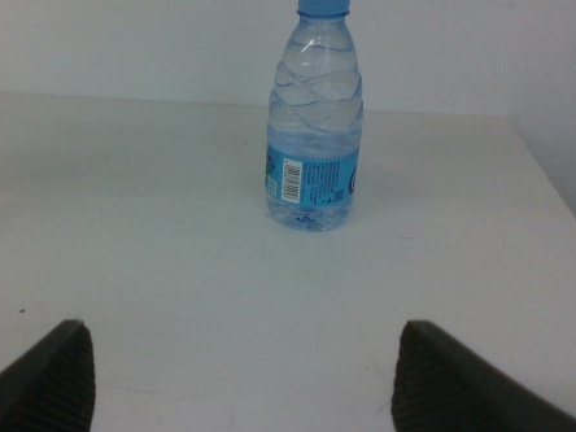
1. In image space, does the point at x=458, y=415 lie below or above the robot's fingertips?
below
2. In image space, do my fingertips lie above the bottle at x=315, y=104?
no
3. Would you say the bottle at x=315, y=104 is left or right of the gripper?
right
